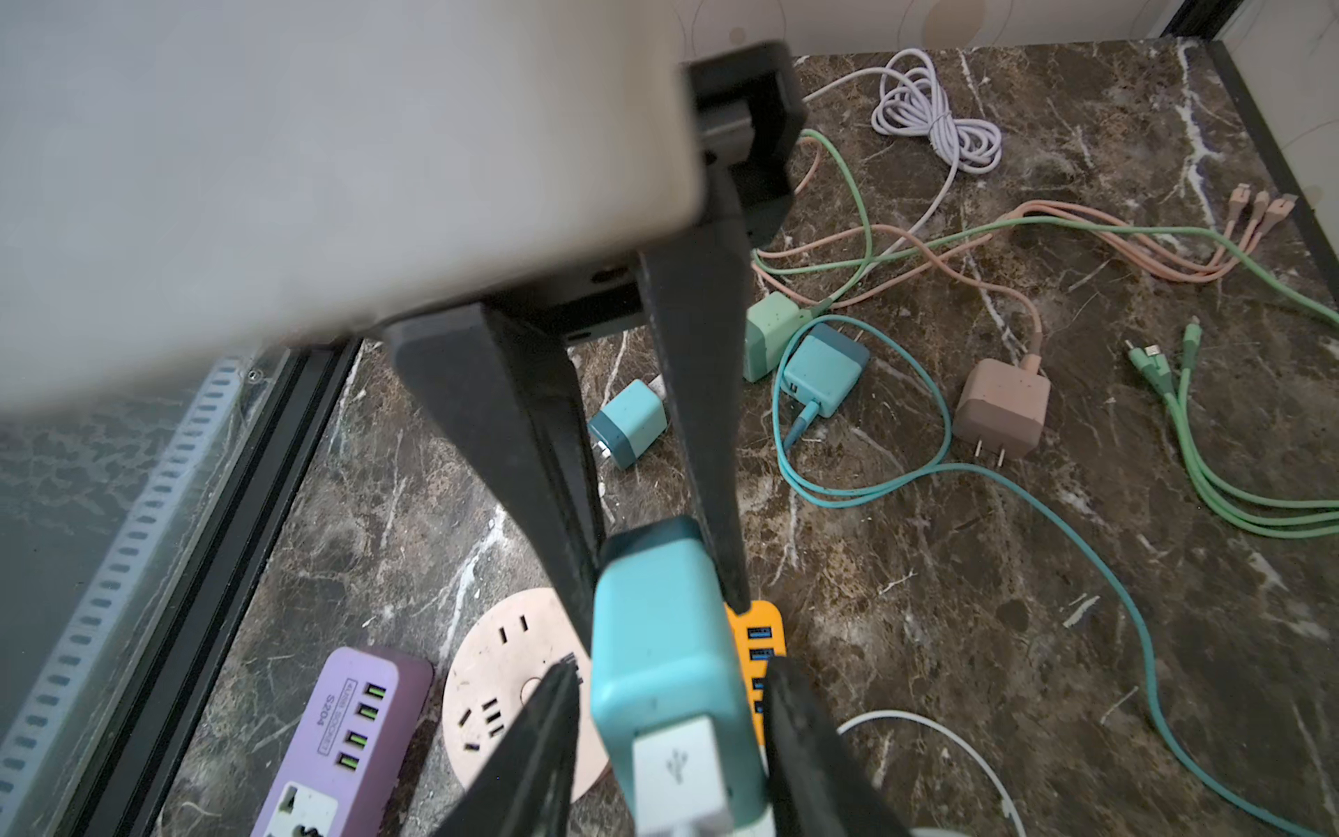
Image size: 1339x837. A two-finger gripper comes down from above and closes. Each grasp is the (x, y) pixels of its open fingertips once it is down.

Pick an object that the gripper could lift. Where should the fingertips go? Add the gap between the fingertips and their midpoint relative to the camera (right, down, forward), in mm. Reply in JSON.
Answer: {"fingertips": [[1106, 655], [1170, 658]], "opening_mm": 30, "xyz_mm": [244, 118, 243]}

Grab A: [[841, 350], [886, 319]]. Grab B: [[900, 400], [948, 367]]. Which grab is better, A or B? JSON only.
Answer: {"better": "B", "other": "off_balance"}

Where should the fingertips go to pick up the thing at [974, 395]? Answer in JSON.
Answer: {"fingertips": [[900, 390], [1045, 437]]}

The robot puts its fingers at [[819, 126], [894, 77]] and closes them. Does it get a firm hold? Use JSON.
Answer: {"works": false, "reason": "off_balance"}

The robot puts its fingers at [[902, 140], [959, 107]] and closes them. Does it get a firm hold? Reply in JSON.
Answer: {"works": true}

